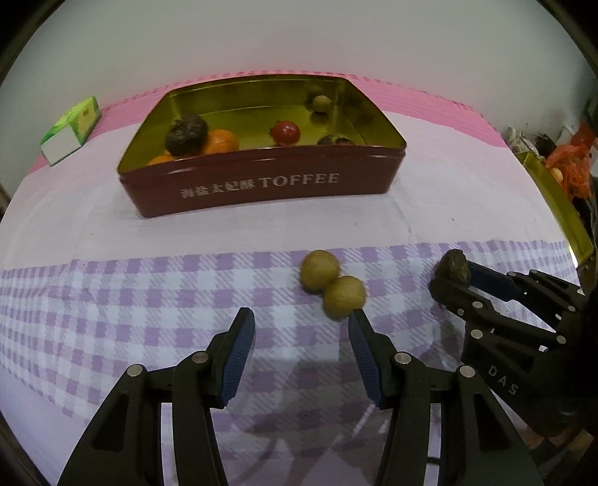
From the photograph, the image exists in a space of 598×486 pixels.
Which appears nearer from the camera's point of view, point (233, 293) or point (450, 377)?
point (450, 377)

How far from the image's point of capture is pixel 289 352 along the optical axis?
0.419 feet

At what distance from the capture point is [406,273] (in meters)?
0.158

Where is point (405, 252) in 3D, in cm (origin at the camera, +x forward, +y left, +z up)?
(16.7, -8.3, 0.1)

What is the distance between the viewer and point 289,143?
206 mm

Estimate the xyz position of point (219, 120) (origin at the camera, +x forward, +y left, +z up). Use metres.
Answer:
(0.244, 0.102, 0.167)

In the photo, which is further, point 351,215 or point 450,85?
point 450,85

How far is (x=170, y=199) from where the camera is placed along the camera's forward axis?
15.6 centimetres

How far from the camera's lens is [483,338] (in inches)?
3.11

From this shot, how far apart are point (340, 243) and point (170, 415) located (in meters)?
0.168

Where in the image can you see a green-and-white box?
(73, 129)

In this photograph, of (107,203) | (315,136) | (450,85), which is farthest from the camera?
(450,85)

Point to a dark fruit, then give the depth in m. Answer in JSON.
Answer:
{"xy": [186, 135], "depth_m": 0.138}

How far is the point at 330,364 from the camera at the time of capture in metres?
0.126

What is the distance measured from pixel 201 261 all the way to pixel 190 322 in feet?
0.143

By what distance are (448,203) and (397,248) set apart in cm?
10.0

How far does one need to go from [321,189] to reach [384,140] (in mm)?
87

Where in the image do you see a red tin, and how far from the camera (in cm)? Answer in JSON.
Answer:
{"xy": [262, 187], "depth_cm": 16.7}

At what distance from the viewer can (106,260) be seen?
142mm

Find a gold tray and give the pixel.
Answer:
(557,202)

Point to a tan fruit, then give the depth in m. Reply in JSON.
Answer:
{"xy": [321, 104], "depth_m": 0.249}

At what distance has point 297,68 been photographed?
1.145 feet

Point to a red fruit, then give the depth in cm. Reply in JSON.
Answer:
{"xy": [285, 133], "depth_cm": 19.9}
